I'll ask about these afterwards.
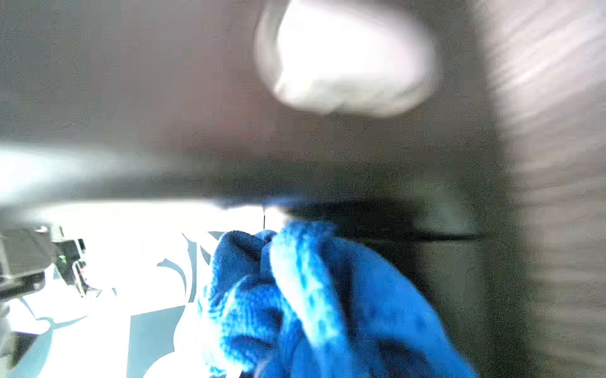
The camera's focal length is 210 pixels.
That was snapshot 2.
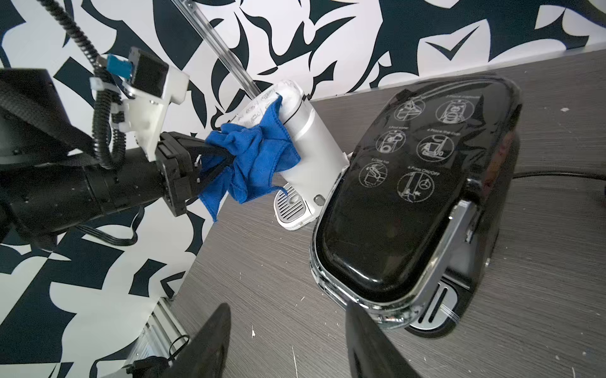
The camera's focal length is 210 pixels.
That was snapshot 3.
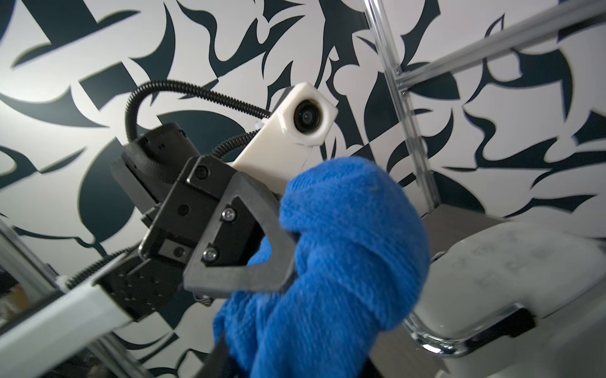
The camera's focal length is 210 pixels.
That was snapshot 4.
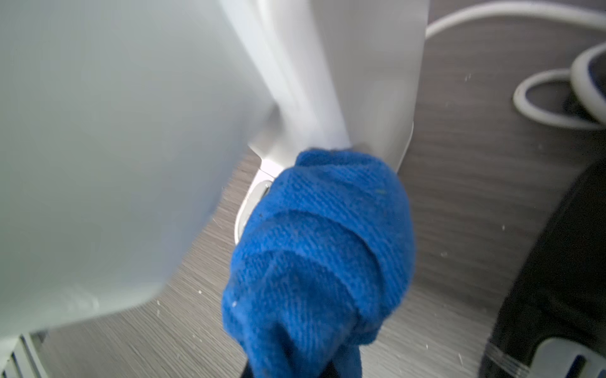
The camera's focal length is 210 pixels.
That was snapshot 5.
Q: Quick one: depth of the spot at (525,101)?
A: 16.1cm
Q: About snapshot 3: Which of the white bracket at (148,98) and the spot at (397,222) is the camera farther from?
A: the white bracket at (148,98)
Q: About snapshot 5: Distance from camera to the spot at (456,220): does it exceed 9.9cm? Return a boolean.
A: true
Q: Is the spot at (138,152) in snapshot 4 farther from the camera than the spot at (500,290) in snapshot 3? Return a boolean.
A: false
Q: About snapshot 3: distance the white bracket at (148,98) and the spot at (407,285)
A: 25.4cm
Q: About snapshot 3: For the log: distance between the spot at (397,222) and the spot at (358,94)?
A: 52.2cm
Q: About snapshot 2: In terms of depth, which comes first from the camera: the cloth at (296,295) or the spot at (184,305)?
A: the cloth at (296,295)
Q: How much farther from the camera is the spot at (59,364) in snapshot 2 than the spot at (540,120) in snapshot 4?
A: 7.9cm
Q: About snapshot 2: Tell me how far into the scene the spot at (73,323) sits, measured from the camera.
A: 53.2cm
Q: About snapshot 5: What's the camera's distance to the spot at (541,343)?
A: 11.6cm
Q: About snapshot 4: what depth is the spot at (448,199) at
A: 70.2cm
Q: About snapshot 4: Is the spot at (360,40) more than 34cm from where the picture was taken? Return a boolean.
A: true
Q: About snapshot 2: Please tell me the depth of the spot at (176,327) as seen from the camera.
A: 59.9cm
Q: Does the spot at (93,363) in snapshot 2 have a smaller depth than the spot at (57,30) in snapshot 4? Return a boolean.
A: false
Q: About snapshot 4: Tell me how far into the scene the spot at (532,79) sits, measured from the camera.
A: 40.2cm
